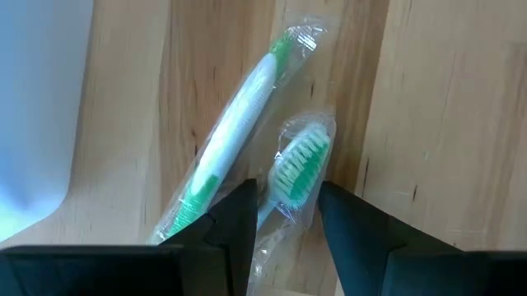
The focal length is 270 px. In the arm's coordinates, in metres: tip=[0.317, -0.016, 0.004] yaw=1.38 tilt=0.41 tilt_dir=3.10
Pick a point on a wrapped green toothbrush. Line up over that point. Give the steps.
Wrapped green toothbrush: pixel (300, 168)
Spot straight below the gripper: (289, 196)
Error right in the image ≈ 0.004 m
Error up in the image ≈ 0.012 m
Image right, in the arm's axes = (cos(yaw), sin(yaw)) = (cos(1.38), sin(1.38)) = (0.190, 0.982)
Image up, in the arm's axes = (-sin(yaw), cos(yaw)) = (-0.982, 0.190)
Move = error right × image right + error up × image up = 0.004 × (0.190, 0.982) + 0.012 × (-0.982, 0.190) = (-0.011, 0.006) m
Goal = tip + move = (0.317, -0.016) + (-0.011, 0.006) = (0.306, -0.010) m
Length of the move = √((-0.011)² + 0.006²) = 0.013 m
Lined up before moving (within 0.02 m)? 0.013 < 0.02, so yes
